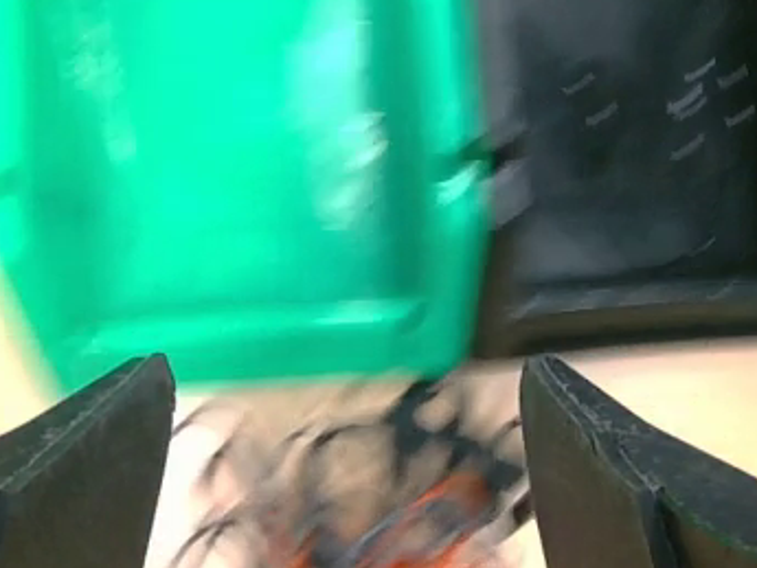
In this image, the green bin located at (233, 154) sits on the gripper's left.
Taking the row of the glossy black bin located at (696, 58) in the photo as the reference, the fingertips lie below it.
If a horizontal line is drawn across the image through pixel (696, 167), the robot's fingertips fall below it.
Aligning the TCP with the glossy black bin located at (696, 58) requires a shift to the right.
